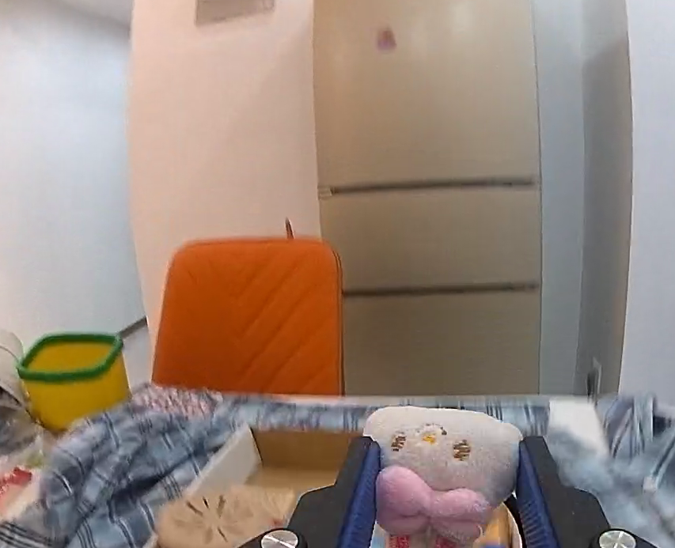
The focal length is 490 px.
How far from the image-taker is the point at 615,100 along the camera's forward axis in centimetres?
111.9

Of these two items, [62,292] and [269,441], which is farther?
[62,292]

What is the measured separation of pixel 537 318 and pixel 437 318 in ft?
0.795

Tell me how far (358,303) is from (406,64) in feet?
1.887

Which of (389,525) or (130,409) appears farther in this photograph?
(130,409)

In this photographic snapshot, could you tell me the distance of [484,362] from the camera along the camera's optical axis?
3.689 feet

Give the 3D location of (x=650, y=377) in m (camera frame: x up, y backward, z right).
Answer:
(-0.276, -1.108, 0.849)

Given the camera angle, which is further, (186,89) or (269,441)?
(186,89)

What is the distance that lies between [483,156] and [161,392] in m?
0.831

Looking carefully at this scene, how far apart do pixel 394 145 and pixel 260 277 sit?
20.89 inches

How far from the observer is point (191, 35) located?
1.649 m

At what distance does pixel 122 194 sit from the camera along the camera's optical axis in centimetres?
336.8

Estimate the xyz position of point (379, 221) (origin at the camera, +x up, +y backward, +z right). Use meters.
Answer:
(0.122, -1.120, 0.095)

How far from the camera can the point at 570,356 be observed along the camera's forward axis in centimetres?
160.1

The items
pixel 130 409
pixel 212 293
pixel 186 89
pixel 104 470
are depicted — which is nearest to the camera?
pixel 104 470

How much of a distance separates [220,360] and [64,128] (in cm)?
284.4

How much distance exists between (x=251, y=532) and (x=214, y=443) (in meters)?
0.199

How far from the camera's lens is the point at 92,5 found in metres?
2.665

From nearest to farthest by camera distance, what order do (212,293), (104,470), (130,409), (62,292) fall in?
(104,470) < (130,409) < (212,293) < (62,292)

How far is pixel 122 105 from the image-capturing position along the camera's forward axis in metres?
3.284

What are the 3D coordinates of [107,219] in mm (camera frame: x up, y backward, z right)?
(419, -3230, -1683)

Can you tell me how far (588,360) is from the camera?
1.431 m

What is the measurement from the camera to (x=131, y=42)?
1.707 meters
